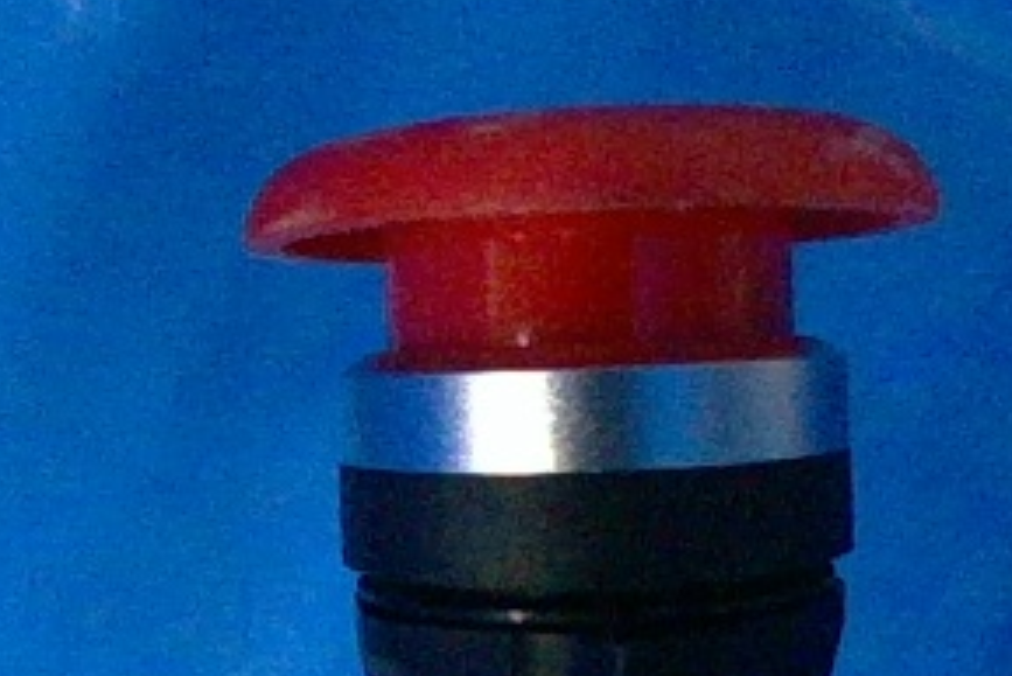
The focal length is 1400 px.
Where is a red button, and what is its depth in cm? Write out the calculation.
Position in the image: (579, 232)
Edges: (587, 109), (597, 361)
Span in the image = √((597 - 587)² + (361 - 109)²) = 252 px
Physical span ≈ 1.4 cm
Distance = focal length · physical span / span in the image = 1400 · 1.4 / 252 = 7.8 cm
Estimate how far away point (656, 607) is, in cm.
7.9
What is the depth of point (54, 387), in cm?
20.4
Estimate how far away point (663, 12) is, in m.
0.233
